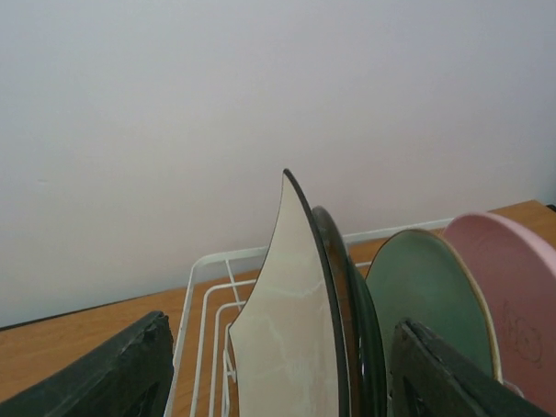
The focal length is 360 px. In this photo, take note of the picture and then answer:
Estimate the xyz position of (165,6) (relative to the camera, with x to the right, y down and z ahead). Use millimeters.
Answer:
(-109, -196, 345)

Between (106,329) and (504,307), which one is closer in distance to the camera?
(504,307)

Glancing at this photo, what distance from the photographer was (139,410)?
0.079 m

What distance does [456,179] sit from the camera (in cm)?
52.1

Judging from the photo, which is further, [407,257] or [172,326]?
[172,326]

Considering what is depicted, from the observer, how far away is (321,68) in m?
0.403

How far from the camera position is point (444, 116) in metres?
0.463

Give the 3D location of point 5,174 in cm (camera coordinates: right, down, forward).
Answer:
(-30.8, -3.9, 40.2)

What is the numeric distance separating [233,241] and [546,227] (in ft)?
1.484

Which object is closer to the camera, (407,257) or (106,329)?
(407,257)

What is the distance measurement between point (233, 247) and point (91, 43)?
0.978ft

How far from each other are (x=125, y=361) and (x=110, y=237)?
444 millimetres

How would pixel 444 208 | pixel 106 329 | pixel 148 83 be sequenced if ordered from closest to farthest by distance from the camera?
pixel 148 83 < pixel 106 329 < pixel 444 208

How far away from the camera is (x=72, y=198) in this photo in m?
0.432

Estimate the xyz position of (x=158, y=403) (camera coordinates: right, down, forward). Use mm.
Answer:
(-29, 47, 86)

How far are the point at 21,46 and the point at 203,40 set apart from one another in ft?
0.566

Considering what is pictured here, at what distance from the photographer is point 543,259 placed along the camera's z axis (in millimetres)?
218

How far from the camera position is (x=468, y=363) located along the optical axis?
67 millimetres

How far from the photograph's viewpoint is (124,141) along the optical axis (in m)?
0.407

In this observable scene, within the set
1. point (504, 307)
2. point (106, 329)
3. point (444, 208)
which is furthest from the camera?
point (444, 208)

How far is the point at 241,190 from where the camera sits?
0.467 m

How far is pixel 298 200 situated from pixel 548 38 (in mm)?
415

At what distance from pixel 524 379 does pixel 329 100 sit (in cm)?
32.6
